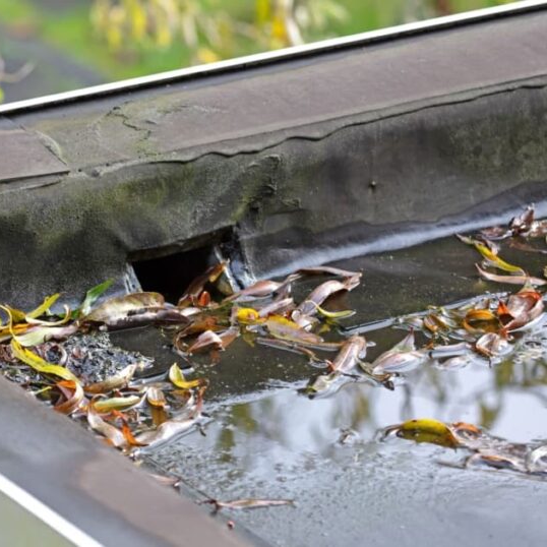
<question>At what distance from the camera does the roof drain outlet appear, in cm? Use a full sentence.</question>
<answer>From where the picture was taken, the roof drain outlet is about 256 centimetres away.</answer>
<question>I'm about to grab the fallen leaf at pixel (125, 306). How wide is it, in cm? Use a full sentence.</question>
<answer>A grasp on the fallen leaf at pixel (125, 306) requires a jaw opening of about 2 centimetres.</answer>
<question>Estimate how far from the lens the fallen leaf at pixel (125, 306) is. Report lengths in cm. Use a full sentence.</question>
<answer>The distance between the lens and the fallen leaf at pixel (125, 306) is 238 centimetres.</answer>
